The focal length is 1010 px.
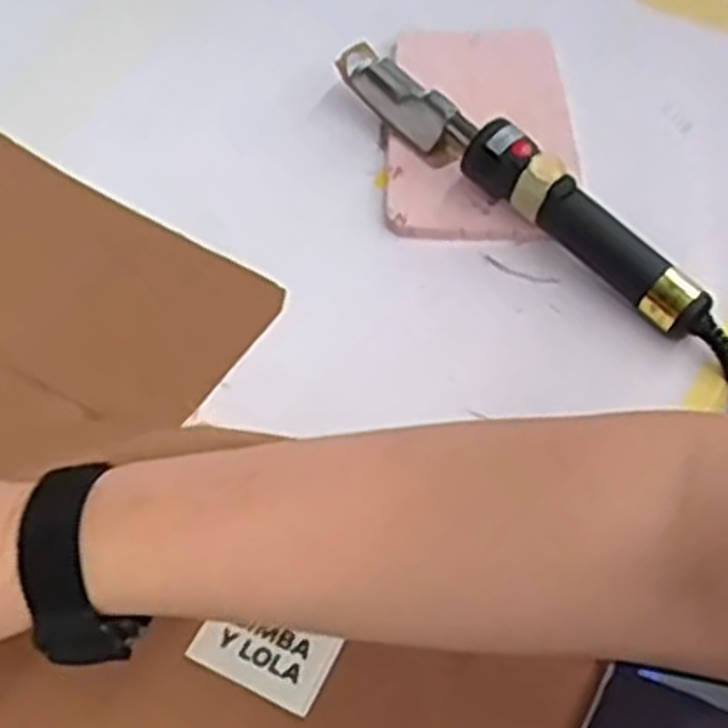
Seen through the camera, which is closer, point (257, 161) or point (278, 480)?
point (278, 480)

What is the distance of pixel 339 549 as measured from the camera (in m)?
0.316

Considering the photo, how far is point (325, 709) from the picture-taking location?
0.425 m

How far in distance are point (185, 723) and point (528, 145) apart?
0.352 m

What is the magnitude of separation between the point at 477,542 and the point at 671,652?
0.235ft

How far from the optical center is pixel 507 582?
0.316 meters

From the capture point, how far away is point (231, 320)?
1.818 feet

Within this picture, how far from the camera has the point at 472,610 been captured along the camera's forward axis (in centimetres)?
32.3

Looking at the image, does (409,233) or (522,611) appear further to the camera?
(409,233)

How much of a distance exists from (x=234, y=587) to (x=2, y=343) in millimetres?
286

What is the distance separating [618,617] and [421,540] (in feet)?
0.220

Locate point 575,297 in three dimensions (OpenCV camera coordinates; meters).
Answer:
(0.118, -0.036, 0.563)

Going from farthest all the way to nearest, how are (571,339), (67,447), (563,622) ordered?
(571,339) > (67,447) > (563,622)

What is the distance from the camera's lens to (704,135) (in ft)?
2.122

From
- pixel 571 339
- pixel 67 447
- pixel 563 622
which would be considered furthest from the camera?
pixel 571 339

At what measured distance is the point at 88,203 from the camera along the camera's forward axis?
0.610 metres

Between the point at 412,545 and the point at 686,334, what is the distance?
291 mm

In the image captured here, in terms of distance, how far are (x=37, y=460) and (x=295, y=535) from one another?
23.1 cm

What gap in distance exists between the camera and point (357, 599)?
325 mm

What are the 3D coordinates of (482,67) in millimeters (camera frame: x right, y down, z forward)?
(78, -194, 673)

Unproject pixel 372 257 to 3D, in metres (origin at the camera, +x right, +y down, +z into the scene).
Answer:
(0.005, -0.062, 0.601)

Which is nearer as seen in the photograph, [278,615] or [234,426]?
[278,615]

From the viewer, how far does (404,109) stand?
0.614m
